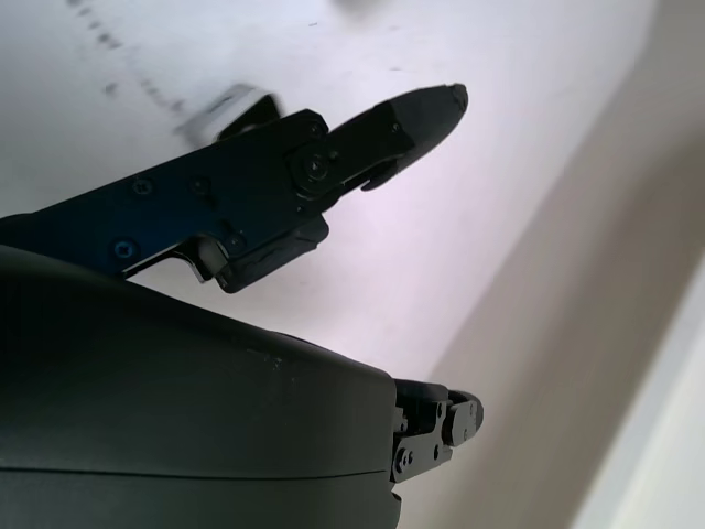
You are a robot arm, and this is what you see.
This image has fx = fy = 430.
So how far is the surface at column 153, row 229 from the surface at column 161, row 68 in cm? About 13.2 cm
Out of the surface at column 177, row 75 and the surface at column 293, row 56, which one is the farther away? The surface at column 293, row 56
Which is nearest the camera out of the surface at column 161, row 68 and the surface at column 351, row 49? The surface at column 161, row 68
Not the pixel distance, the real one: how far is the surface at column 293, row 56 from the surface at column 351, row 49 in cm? About 4.1 cm
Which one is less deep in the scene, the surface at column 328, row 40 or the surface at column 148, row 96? The surface at column 148, row 96
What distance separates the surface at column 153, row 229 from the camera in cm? About 7.3 cm
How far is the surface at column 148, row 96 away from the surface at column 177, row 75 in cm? About 1.5 cm
